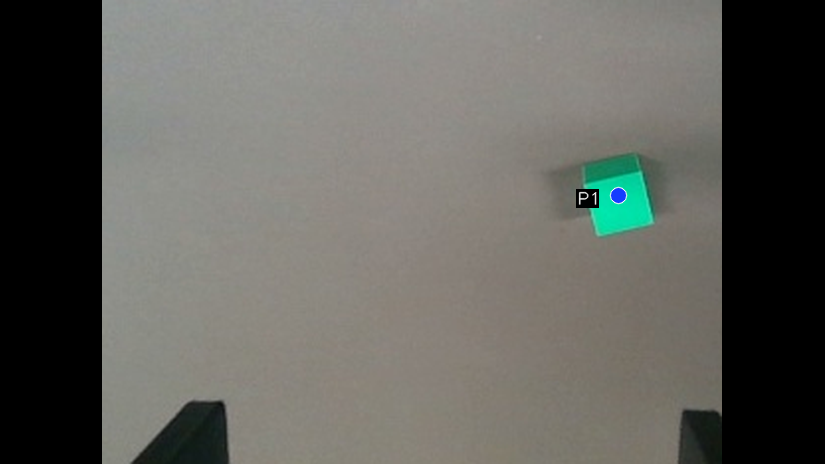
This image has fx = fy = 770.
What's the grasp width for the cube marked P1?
3.7 cm
